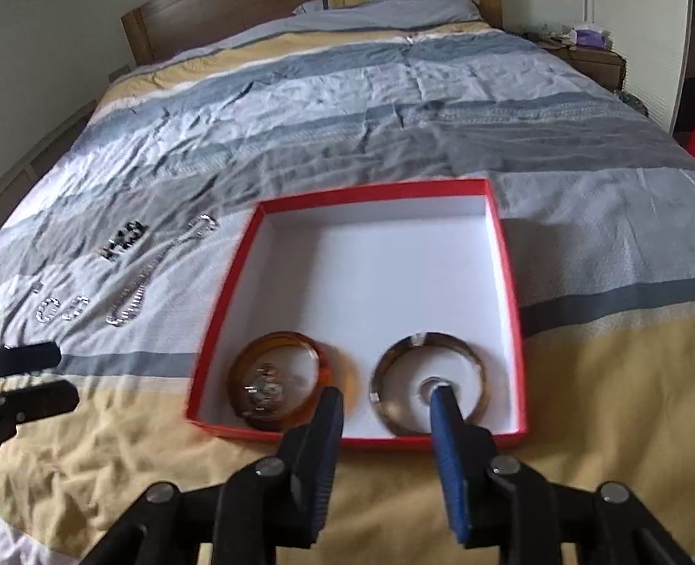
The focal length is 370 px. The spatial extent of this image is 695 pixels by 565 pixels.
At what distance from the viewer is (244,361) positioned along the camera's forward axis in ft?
0.86

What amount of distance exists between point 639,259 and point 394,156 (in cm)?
29.5

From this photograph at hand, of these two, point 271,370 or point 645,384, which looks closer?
point 645,384

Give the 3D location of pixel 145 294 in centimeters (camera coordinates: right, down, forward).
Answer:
(-21.6, 1.1, 35.1)

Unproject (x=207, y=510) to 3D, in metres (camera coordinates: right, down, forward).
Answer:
(-0.033, 0.050, 0.067)

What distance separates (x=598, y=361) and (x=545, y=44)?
5.233 feet

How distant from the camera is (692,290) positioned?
201 millimetres

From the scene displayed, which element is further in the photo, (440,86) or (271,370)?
(440,86)

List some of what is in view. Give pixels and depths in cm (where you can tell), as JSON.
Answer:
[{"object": "darker bangle", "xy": [429, 379]}, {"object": "amber bangle", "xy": [287, 379]}, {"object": "striped duvet", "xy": [453, 105], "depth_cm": 52.6}]

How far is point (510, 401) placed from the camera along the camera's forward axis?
198 mm

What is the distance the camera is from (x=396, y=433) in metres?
0.20

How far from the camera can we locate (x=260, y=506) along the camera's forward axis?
0.206 feet

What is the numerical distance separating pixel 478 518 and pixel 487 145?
43.4cm

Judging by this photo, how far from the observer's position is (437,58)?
76.7cm

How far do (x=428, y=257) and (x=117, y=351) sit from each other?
30.1 centimetres

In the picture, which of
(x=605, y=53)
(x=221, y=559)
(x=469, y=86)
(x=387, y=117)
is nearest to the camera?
(x=221, y=559)

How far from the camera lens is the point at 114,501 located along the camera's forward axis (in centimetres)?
19.9

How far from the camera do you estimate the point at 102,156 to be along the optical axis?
82.3cm
